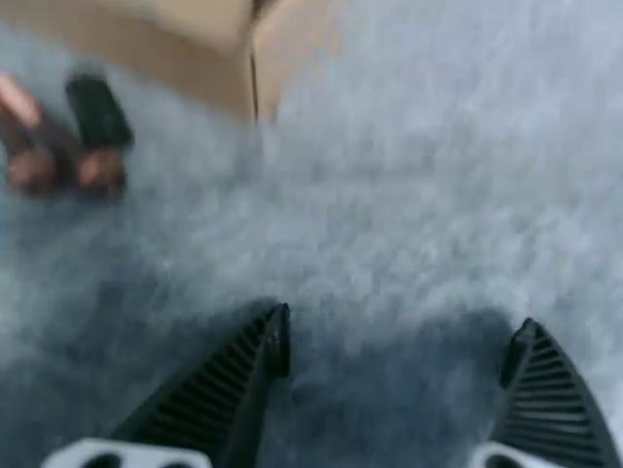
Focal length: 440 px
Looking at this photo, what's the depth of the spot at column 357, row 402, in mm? 130
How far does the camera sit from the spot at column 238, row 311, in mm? 142
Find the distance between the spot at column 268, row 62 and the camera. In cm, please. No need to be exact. 16
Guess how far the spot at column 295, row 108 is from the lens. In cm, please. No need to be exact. 19
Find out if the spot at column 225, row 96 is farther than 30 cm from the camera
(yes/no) No.
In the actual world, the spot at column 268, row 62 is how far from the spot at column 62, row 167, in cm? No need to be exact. 9
